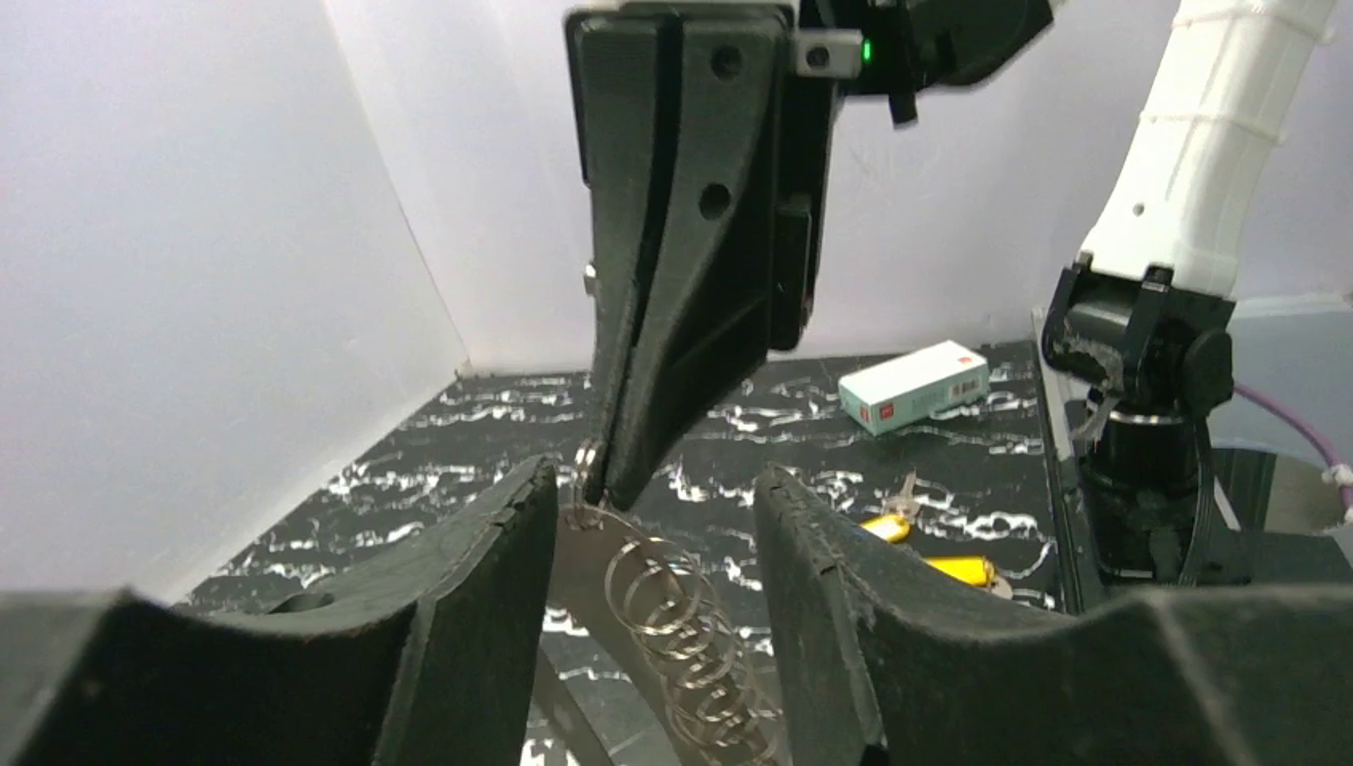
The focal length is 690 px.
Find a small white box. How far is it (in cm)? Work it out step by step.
Location: (927, 382)
Opposite edges: (846, 409), (987, 363)
Span in pixels = √((987 - 846)² + (409 - 363)²) = 148 px
True span ≈ 12.4 cm
Distance = focal length × true span / span in pixels = 690 × 12.4 / 148 = 57.8 cm
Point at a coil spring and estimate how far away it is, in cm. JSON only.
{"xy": [720, 714], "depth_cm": 16.8}
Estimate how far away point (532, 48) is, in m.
0.739
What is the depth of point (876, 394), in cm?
57.9
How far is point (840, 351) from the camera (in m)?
0.758
